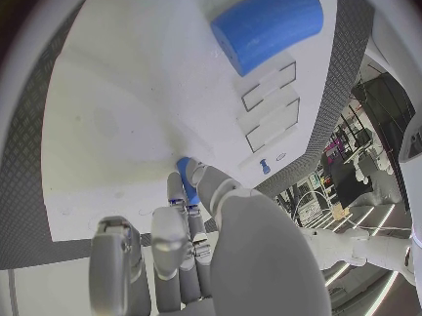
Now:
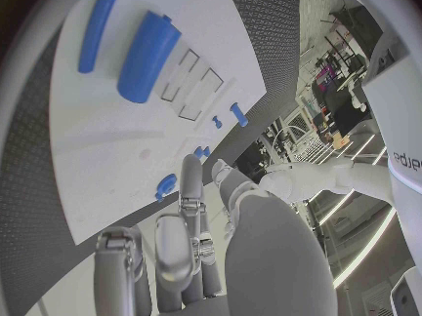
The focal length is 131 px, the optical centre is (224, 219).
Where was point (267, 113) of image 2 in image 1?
[294, 175]
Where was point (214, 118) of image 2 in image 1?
[262, 161]
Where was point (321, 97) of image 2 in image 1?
[328, 169]
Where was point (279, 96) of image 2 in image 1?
[311, 160]
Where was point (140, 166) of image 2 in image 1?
[155, 183]
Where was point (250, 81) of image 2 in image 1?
[305, 133]
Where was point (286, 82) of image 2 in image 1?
[322, 147]
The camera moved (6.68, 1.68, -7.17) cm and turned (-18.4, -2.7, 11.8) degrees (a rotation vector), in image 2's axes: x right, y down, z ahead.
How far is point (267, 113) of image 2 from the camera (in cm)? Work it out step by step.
Same point in image 1: (294, 175)
Lens distortion: too large to triangulate
Estimated depth ≈ 42.2 cm
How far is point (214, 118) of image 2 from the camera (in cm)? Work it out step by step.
Same point in image 1: (262, 161)
Lens distortion: too large to triangulate
Estimated depth ≈ 23.2 cm
